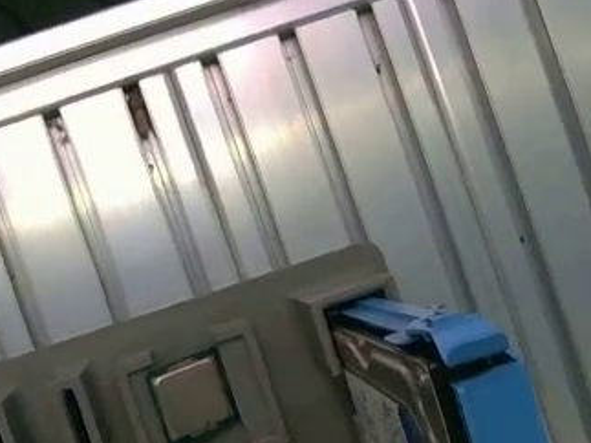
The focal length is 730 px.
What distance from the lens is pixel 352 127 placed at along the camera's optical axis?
14.24 inches

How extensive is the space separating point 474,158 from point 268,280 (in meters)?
0.120

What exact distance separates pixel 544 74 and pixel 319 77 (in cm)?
11.3

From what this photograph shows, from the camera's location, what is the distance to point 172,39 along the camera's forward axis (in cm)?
34.8

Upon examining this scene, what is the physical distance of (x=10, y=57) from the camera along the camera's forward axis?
0.335 m

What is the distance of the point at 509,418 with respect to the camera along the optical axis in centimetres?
19.7

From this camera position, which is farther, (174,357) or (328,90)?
(328,90)

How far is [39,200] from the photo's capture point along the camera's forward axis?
335mm

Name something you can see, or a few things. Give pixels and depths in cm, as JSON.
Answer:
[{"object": "holder", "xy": [48, 387], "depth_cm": 32.1}, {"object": "disk", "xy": [405, 442], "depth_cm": 24.5}, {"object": "square chip", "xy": [187, 396], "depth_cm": 32.3}]

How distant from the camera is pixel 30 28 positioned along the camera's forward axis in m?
1.158

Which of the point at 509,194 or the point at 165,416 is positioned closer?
the point at 165,416

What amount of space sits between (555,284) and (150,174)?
20.6 cm

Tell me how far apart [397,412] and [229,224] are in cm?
14.0

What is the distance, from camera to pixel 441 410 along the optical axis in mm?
197

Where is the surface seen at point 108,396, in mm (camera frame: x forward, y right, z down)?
(325, -86, 81)

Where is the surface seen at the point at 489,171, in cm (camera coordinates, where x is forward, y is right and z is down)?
(37.1, 9.4, -2.4)

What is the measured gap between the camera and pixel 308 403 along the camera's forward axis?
1.113ft

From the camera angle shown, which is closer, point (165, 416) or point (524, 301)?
point (165, 416)
